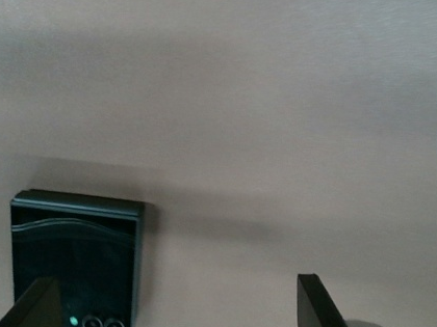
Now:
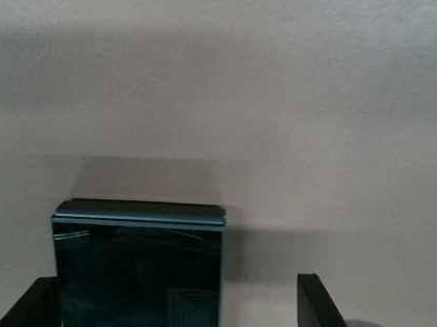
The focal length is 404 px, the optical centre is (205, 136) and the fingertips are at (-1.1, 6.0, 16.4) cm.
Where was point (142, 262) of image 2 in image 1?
[77, 241]
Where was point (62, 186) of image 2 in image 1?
[22, 178]
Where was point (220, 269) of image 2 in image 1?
[134, 249]
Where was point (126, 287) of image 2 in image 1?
[64, 258]
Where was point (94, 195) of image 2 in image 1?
[47, 187]
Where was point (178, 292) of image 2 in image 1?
[102, 265]
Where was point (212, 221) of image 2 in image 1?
[128, 211]
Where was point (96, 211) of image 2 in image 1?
[44, 198]
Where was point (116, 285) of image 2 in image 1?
[57, 257]
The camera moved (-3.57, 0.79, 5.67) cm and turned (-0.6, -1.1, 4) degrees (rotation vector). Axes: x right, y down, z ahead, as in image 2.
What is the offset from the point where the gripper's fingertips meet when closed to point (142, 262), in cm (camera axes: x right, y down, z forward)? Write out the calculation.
Match in image 1: (77, 241)
Lens distortion: small
Corrected for the turn = (77, 241) rotated by (0.6, 1.1, -4) degrees = (93, 244)
Parallax in x = 93 - 142 = -49 px
Pixels from centre = 93 - 205 = -112 px
Depth = (focal length · move right - pixels from centre · move ahead) / parallax = (404 · (-3.57) - (-112) · 5.67) / (-49) = (-1442.28 - (-635.04)) / (-49) = -807.24 / (-49) = 16.5 cm
Right of the camera = (x - centre x) · depth / focal length = (142 - 205) · 16.5 / 404 = -2.6 cm
Down from the camera = (y - centre y) · depth / focal length = (262 - 136) · 16.5 / 404 = 5.1 cm
From the fingertips = (right, down, depth) - fingertips = (-2.6, 5.1, 16.5) - (-1.1, 6.0, 16.4) = (-1.5, -0.9, 0.1) cm
Is that point where the fingertips would close? yes
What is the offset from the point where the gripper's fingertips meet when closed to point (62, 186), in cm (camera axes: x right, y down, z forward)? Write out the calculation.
Match in image 1: (22, 178)
Lens distortion: small
Corrected for the turn = (22, 178) rotated by (0.6, 1.1, -4) degrees = (35, 186)
Parallax in x = 35 - 62 = -27 px
Pixels from centre = 35 - 205 = -170 px
Depth = (focal length · move right - pixels from centre · move ahead) / parallax = (404 · (-3.57) - (-170) · 5.67) / (-27) = (-1442.28 - (-963.9)) / (-27) = -478.38 / (-27) = 17.7 cm
Right of the camera = (x - centre x) · depth / focal length = (62 - 205) · 17.7 / 404 = -6.3 cm
Down from the camera = (y - centre y) · depth / focal length = (186 - 136) · 17.7 / 404 = 2.2 cm
From the fingertips = (right, down, depth) - fingertips = (-6.3, 2.2, 17.7) - (-1.1, 6.0, 16.4) = (-5.2, -3.8, 1.3) cm
Is that point where the fingertips would close? no
